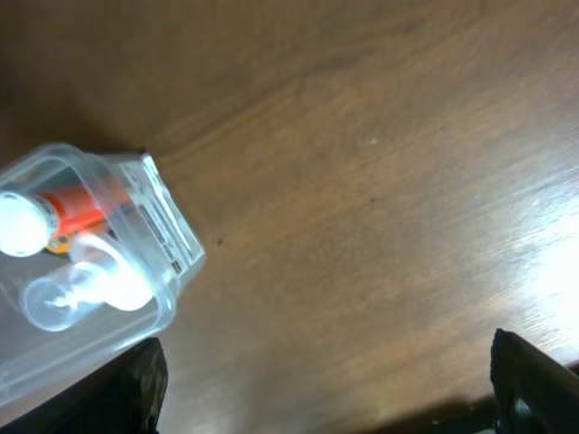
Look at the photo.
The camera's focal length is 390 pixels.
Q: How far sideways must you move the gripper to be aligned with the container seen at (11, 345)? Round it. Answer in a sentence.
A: Measured left/right from the fingertips, the container seen at (11, 345) sits 30cm to the left.
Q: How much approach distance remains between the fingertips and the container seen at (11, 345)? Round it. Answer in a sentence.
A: Along the gripper's pointing direction, the container seen at (11, 345) lies ahead of the fingertips by 23cm.
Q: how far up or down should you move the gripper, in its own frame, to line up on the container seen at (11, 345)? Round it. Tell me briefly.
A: It's 21cm down in the gripper's frame.
